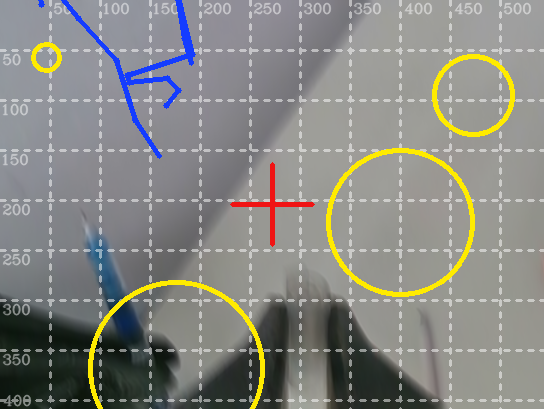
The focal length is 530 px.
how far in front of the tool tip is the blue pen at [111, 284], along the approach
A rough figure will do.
roughly 4cm
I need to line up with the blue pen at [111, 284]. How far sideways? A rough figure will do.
8cm left
